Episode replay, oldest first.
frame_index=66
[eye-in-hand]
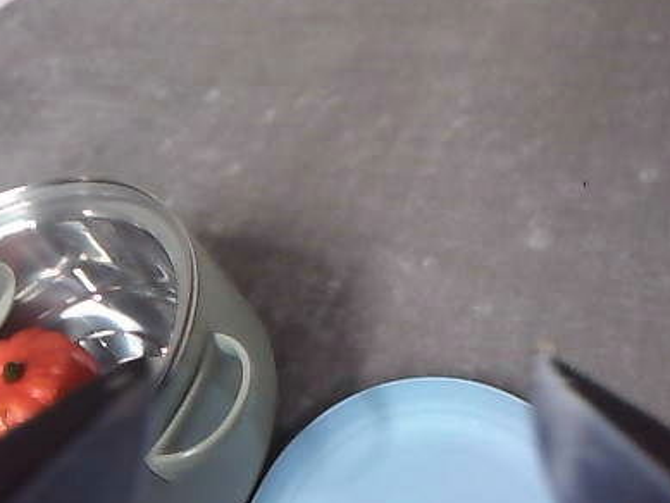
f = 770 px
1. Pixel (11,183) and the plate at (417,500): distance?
~0.513 metres.
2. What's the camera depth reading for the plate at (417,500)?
~0.437 metres.
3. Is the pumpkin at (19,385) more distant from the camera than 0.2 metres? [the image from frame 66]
Yes.
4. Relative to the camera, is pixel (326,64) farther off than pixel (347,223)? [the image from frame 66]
Yes.
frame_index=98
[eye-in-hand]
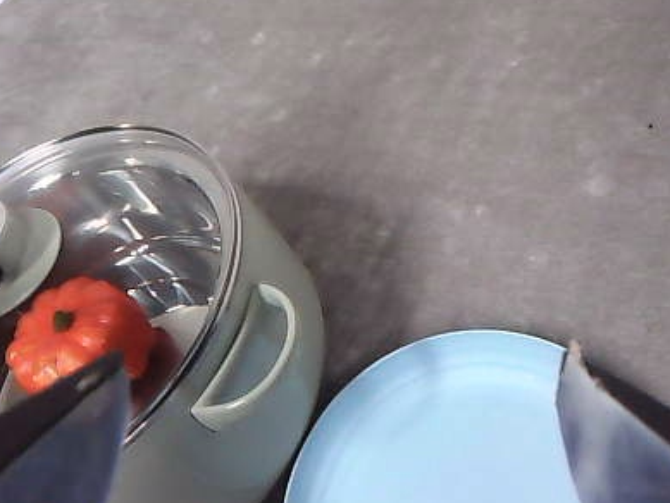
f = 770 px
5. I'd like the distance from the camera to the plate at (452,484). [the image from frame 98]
~0.420 metres.
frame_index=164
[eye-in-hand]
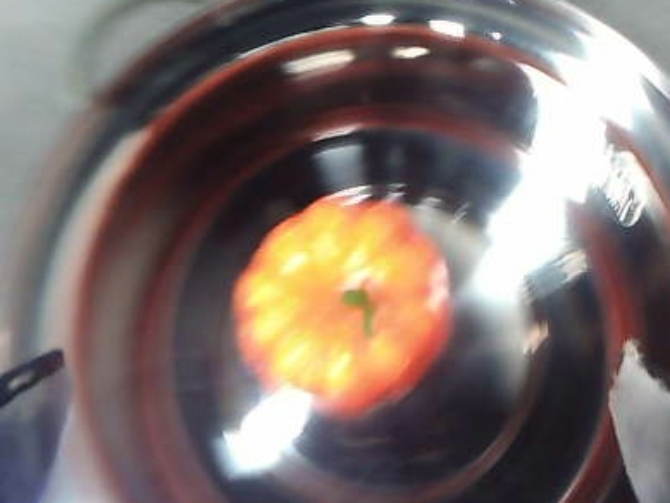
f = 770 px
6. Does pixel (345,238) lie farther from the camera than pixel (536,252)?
No.
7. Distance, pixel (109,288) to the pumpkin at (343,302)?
~0.081 metres.
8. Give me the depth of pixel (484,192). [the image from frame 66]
~0.558 metres.
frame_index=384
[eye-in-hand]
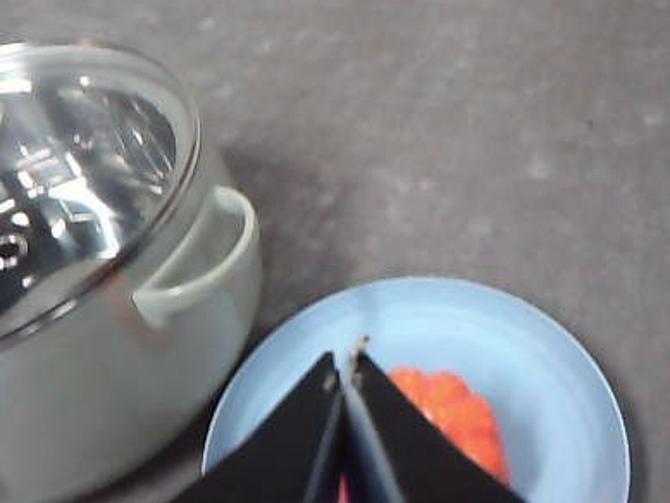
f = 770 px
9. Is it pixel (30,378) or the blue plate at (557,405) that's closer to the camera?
Pixel (30,378).
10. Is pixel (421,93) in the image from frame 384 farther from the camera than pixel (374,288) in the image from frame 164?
Yes.
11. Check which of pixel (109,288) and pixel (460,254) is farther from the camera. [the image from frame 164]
Pixel (460,254).
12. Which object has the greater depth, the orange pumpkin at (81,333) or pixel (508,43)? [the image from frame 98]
Pixel (508,43).
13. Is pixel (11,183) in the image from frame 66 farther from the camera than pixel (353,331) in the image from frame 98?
Yes.
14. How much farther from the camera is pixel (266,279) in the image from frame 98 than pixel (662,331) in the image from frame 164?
0.133 metres.
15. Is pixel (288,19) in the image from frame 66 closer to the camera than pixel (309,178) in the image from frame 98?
No.
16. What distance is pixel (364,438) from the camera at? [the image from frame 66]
~0.461 metres.
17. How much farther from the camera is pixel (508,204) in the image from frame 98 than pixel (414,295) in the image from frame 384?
0.073 metres.
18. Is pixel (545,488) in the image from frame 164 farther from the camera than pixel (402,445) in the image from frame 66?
No.
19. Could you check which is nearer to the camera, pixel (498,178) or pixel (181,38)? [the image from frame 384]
Pixel (498,178).
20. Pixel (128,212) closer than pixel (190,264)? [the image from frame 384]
No.
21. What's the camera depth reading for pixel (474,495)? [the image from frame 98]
~0.413 metres.
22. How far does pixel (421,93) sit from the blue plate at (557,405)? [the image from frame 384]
~0.281 metres.
